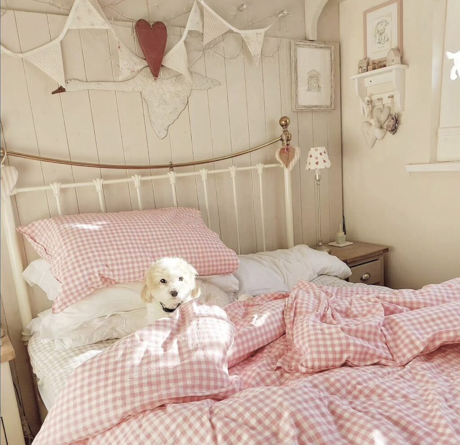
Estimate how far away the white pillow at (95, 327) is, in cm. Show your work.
Endpoints: (54, 340), (147, 321)
Real span ≈ 33.7 cm
Span in the image = √((147 - 54)² + (340 - 321)²) = 95 px
Focal length ≈ 400 px
Distance from the camera = focal length · real span / span in the image = 400 · 33.7 / 95 = 141.9 cm
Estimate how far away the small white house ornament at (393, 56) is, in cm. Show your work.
Endpoints: (393, 48), (393, 65)
Real span ≈ 9.2 cm
Span in the image = 65 - 48 = 17 px
Distance from the camera = focal length · real span / span in the image = 400 · 9.2 / 17 = 216.5 cm
